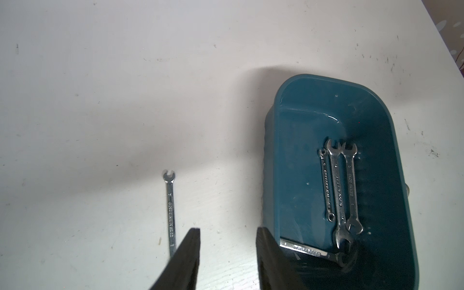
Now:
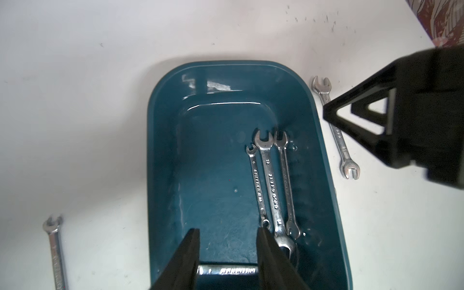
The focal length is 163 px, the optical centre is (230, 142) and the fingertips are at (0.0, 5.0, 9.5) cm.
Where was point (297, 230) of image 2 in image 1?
[360, 227]
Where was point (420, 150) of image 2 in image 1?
out of view
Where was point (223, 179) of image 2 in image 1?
[298, 172]
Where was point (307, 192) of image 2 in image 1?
[372, 196]
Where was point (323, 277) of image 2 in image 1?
[383, 269]
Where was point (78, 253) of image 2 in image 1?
[184, 204]
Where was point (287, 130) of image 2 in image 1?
[356, 143]
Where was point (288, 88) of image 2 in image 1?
[367, 108]
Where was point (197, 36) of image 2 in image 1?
[285, 53]
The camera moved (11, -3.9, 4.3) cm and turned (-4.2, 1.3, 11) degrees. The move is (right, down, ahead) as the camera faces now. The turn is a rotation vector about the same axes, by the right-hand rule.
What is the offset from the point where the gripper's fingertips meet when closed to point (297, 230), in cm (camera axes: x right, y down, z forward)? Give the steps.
Match in image 1: (360, 227)
Lens distortion: small
With the camera's turn undone = (360, 227) rotated by (4.2, -1.3, -11) degrees = (362, 187)
Disparity in x = 362 - 297 = 65 px
Pixels from centre = 362 - 230 = 132 px
Depth = (focal length * move right - pixels from centre * move ahead) / disparity = (163 * 11 - 132 * 4.3) / 65 = (1793 - 567.6) / 65 = 1225.4 / 65 = 18.9 cm
Right of the camera: about 7.8 cm
Down from the camera: about 9.7 cm
From the fingertips = (right, down, depth) - fingertips = (7.8, 9.7, 18.9) - (0.0, 5.0, 9.5) = (7.8, 4.7, 9.4) cm
Would the fingertips close on that exact spot? no
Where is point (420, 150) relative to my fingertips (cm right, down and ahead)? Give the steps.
Match in image 1: out of view, so can't triangulate
Estimated depth: about 9.5 cm
Right of the camera = (x - centre x) * depth / focal length = (420 - 230) * 9.5 / 163 = 11.1 cm
Down from the camera = (y - centre y) * depth / focal length = (150 - 142) * 9.5 / 163 = 0.5 cm
From the fingertips = (right, down, depth) - fingertips = (11.1, 0.5, 9.5) - (0.0, 5.0, 9.5) = (11.1, -4.5, 0.0) cm
Would the fingertips close on that exact spot? no
